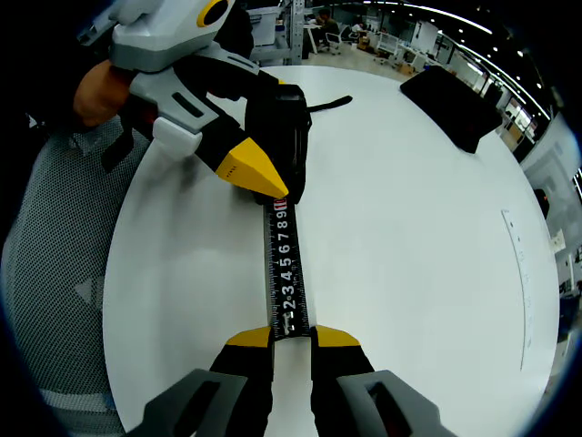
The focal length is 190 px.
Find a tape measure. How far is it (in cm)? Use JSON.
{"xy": [289, 322], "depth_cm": 10.9}
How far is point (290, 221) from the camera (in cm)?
13.9
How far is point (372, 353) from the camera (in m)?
0.117
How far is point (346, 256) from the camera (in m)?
0.149
